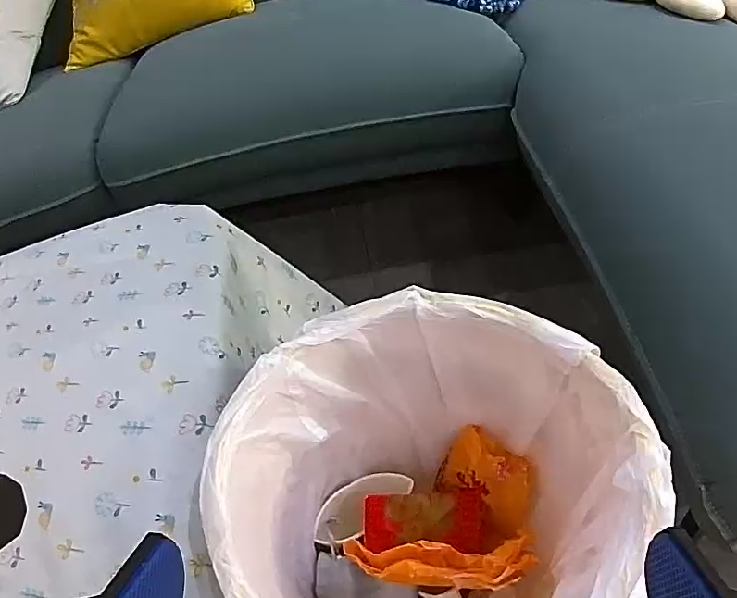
For this image, is the camera closer to the spot at 728,129 or not, when compared with the spot at 370,385?
Answer:
Nope.
For this image, is the camera closer to the spot at 470,374 or not, when compared with the spot at 409,261?
Answer:
Yep.
How far is it from the spot at 470,374 over to the spot at 409,261, in centimetres?
Answer:
~69.6 centimetres.
What distance separates the spot at 331,572 from the spot at 345,457, in centimetres?
Answer:
~8.8 centimetres.
Tell me if the spot at 171,397 is beyond 20 centimetres from the camera.
Answer:
Yep.
Can you measure the spot at 370,385 to the spot at 728,129, in centimetres?
Answer:
~54.5 centimetres.
the depth at the spot at 331,572, in centimetres?
Answer:
~39.1 centimetres.
What depth would a depth sensor at the camera report for the spot at 345,457, in centimetres?
Answer:
~42.0 centimetres.
